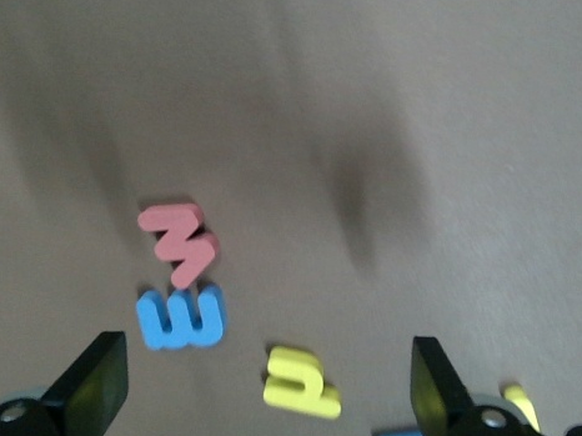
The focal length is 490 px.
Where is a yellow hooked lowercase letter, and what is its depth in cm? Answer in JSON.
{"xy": [302, 384], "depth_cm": 20.9}
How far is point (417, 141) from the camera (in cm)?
18.3
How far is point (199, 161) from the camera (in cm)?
19.5
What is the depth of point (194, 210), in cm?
19.5
